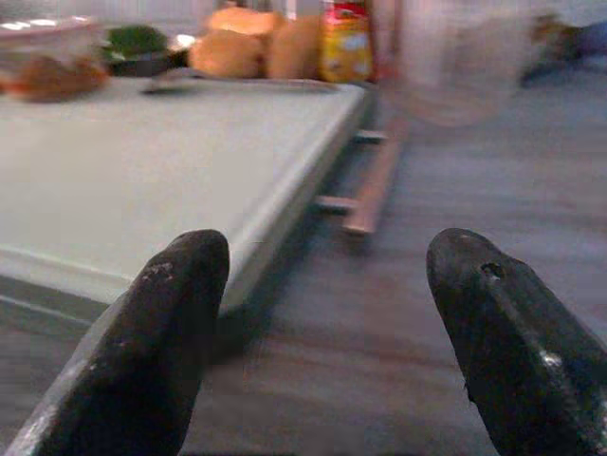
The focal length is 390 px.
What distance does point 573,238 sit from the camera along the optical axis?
6.93 inches

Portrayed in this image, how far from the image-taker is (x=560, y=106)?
12.19 inches

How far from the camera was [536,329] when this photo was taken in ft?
0.20

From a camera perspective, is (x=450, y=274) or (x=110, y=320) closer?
(x=110, y=320)

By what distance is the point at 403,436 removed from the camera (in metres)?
0.11

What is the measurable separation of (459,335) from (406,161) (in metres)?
0.18

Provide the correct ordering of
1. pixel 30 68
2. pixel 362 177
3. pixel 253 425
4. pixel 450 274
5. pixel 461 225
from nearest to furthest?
pixel 450 274, pixel 253 425, pixel 461 225, pixel 362 177, pixel 30 68

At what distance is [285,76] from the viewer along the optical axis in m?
0.36

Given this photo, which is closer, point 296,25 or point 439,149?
point 439,149

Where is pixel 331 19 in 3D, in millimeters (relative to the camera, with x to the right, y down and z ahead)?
(22, -187, 345)

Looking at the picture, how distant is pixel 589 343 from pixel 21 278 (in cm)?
17.1

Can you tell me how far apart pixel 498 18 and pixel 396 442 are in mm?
276

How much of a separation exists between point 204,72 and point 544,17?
300mm

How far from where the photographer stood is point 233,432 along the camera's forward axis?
0.12 m

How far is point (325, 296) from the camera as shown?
15.6 cm

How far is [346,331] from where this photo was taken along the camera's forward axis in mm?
142

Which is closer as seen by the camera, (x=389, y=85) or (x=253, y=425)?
(x=253, y=425)

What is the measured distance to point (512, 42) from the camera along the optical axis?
27.6 cm

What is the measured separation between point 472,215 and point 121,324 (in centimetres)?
17.7

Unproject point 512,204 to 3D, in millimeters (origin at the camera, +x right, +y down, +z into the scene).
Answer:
(108, -12, 201)

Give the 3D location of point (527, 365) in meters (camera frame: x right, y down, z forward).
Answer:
(0.035, 0.022, 0.060)

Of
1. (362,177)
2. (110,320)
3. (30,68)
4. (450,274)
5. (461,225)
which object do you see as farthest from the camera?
(30,68)
